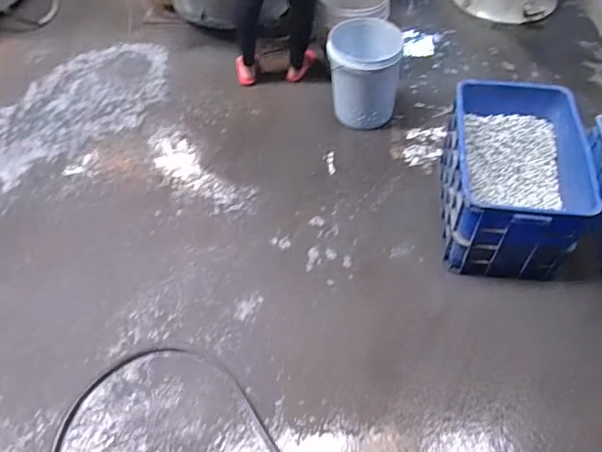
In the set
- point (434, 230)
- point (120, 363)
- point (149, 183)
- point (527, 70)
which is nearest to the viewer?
point (120, 363)

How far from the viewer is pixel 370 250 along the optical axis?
1796 millimetres

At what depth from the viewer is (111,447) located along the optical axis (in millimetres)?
1467

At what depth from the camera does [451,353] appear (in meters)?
1.531

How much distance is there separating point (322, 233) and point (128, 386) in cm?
86.1

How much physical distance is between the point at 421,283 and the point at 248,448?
80.1cm

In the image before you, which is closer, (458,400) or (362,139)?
(458,400)

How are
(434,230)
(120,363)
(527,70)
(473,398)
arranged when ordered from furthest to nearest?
(527,70), (434,230), (120,363), (473,398)

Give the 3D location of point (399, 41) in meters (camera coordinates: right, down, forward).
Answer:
(0.431, -0.788, 2.089)

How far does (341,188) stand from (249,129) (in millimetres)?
587

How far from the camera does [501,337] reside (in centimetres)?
152.2

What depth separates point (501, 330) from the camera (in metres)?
1.532

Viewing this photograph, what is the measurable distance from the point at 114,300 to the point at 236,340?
18.69 inches

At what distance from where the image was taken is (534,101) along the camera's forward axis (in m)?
1.762

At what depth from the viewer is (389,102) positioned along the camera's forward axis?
7.256ft

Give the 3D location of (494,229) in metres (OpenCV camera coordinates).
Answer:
(0.624, 0.011, 1.470)

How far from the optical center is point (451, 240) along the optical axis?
1.655 meters

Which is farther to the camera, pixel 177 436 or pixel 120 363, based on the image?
pixel 120 363

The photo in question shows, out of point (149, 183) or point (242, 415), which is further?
point (149, 183)

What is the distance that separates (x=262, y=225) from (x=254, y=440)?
845 mm

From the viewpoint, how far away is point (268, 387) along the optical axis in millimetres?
1519

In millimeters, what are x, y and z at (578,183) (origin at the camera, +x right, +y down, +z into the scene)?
(941, -144, 1526)

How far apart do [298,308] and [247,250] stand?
33.6 cm
